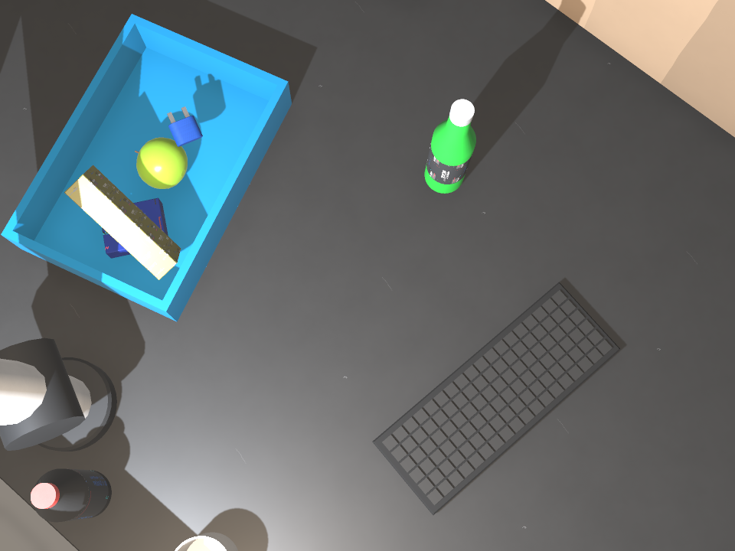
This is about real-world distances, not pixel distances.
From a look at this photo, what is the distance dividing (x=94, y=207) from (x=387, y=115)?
466 millimetres

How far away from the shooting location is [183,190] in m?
1.281

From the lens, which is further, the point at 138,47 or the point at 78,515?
the point at 138,47

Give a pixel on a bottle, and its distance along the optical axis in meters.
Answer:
[451,149], 1.139 meters

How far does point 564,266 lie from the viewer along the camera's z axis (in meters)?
1.264

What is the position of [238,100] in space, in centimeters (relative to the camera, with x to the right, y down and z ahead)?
(-20.0, -27.1, 131.8)

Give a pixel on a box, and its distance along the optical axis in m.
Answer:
(125, 222), 1.132 m

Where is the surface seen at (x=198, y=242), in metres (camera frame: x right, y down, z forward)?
(-0.236, -0.045, 1.188)

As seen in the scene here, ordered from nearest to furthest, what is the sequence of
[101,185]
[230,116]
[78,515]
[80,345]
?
[78,515] → [101,185] → [80,345] → [230,116]

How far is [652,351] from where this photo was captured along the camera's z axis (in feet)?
4.054

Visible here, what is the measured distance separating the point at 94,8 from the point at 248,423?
0.707m

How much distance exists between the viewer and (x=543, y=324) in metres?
1.226

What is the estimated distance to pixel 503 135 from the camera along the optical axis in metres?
1.313

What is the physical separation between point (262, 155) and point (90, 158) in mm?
262

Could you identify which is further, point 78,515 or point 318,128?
point 318,128

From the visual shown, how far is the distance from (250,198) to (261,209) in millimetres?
24

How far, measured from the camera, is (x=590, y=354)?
3.990 feet

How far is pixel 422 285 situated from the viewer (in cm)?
125.5

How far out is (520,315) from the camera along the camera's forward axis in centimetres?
123.3
